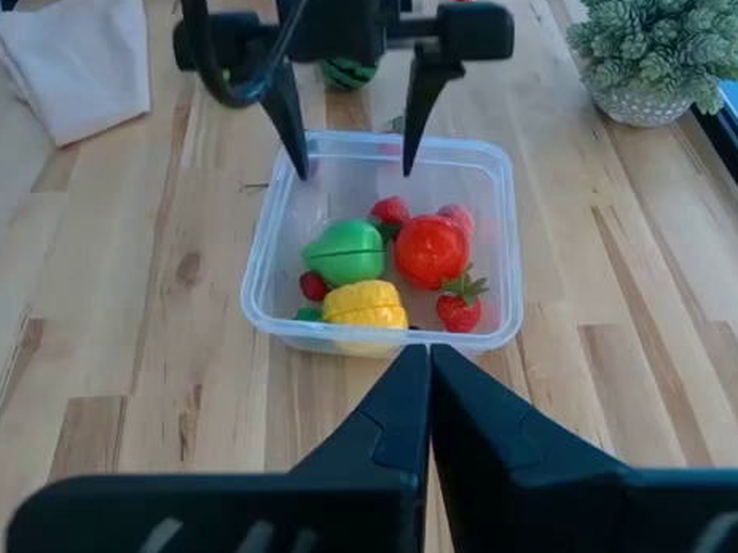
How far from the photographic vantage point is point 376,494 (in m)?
0.04

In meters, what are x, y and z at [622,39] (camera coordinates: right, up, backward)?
(0.206, 0.193, -0.413)

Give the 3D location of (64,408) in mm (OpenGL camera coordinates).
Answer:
(-200, -87, -342)

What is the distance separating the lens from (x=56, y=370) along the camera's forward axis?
0.36 m

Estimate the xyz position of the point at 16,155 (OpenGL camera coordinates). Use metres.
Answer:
(-0.322, 0.111, -0.476)

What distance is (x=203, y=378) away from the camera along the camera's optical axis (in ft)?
1.16

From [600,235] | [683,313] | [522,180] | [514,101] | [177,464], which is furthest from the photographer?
[514,101]

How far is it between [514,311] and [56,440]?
29.9 cm

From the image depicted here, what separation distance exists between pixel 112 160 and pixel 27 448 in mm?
258

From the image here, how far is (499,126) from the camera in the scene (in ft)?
1.62

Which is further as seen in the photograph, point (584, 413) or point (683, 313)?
point (683, 313)

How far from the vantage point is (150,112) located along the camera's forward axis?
0.51 metres

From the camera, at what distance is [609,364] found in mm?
355

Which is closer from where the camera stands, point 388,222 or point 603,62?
point 388,222

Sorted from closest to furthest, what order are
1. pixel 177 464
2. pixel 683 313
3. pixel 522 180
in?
pixel 177 464, pixel 683 313, pixel 522 180

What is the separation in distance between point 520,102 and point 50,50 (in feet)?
1.62

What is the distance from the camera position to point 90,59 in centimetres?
54.1

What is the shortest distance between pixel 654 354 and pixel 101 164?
48.0cm

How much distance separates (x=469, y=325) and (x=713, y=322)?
0.18 metres

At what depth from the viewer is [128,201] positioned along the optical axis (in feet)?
1.45

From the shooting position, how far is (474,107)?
50.9 centimetres

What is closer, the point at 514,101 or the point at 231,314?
the point at 231,314

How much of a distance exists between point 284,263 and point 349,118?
0.631 ft
